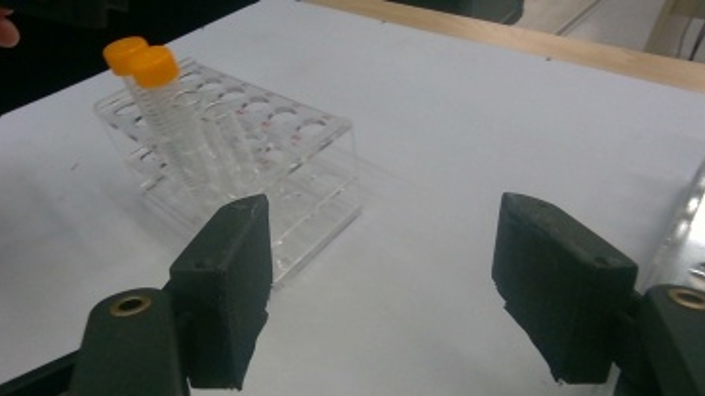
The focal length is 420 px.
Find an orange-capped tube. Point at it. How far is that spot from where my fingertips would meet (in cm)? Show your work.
Where the fingertips would meet: pixel (386, 252), depth: about 11.2 cm
Orange-capped tube: pixel (153, 65), depth: about 18.8 cm
Forward = object depth - fingertip depth = 18.8 - 11.2 = 7.6 cm
Right of the fingertips: about -10.0 cm
Down from the fingertips: about -8.1 cm
Total distance = sqrt(forward^2 + right^2 + down^2) = sqrt(7.6^2 + (-10.0)^2 + (-8.1)^2) = 14.9 cm
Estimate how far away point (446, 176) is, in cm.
29.8
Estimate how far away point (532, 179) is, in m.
0.288
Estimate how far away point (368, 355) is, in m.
0.211
